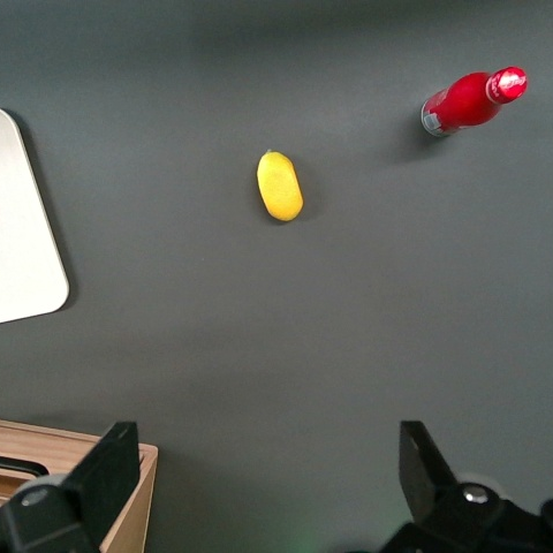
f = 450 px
Can you see whether the lemon or the bottle is farther from the camera?
(1) the lemon (2) the bottle
1
What length does the lemon have?
(1) 9 cm (2) 17 cm (3) 33 cm (4) 4 cm
1
Width of the lemon please.
5 cm.
How far would I have to move to get from the lemon near column 280, row 192 to the bottle near column 475, row 98 in a straight line?
(1) 23 cm (2) 14 cm (3) 9 cm
1
